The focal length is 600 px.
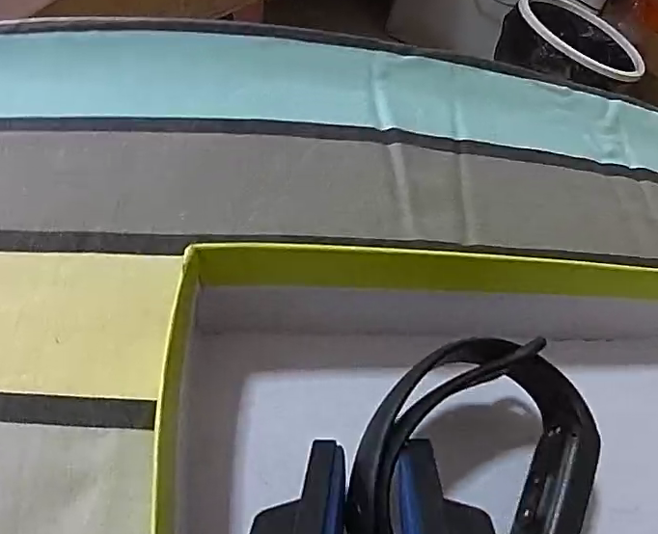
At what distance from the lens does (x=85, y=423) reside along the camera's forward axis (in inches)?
5.14

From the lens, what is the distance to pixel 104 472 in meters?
0.125

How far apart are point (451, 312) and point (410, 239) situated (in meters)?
0.039

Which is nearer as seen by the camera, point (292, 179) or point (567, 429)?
point (567, 429)

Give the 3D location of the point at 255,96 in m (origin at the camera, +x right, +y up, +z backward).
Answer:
(-0.027, 0.062, -0.209)

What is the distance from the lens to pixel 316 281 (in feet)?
0.460

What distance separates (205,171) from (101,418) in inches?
3.41

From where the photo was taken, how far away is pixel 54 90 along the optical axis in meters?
0.194

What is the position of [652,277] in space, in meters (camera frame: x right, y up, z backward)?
(0.094, -0.002, -0.155)

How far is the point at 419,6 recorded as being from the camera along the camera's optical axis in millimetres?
1138

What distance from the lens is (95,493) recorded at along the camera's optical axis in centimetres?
12.1

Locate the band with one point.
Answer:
(479, 432)

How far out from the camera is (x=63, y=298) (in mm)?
150

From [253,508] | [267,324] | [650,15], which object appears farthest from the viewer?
[650,15]

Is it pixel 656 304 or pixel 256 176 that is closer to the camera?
pixel 656 304

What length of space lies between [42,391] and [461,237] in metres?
0.134

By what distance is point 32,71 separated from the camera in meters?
0.198

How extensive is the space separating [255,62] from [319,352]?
124 millimetres
